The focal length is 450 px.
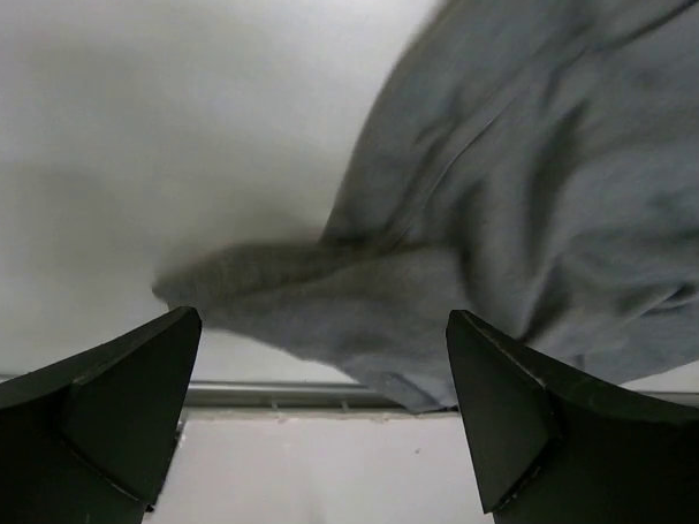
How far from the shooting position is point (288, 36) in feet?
0.503

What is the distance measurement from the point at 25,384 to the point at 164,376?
41 mm

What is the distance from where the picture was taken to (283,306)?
0.202 metres

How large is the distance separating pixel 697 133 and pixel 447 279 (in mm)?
111

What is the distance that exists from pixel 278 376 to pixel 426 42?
0.194m

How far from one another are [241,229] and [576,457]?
15.8 centimetres

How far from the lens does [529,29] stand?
16.8 cm

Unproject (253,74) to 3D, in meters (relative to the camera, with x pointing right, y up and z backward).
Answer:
(-0.033, 0.066, -0.158)

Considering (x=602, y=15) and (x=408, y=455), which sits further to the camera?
(x=408, y=455)

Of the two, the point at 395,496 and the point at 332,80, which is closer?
the point at 332,80

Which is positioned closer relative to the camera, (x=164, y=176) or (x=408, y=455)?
(x=164, y=176)

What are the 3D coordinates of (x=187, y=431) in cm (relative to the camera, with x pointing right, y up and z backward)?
(-9.9, -10.3, -27.0)

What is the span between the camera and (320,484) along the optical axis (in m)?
0.364

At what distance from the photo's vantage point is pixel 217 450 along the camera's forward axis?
0.955ft

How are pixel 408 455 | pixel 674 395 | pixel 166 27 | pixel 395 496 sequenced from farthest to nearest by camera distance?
pixel 674 395 > pixel 395 496 > pixel 408 455 > pixel 166 27

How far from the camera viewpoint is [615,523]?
0.064 m

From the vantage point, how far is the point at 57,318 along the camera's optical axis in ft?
0.652

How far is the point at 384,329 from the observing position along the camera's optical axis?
0.208 metres

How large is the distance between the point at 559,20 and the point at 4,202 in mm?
213

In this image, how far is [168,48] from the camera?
145mm

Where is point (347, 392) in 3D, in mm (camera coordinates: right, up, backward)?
(-2, -87, -301)

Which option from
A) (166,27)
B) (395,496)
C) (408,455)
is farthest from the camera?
(395,496)

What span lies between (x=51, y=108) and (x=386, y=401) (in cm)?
26.2
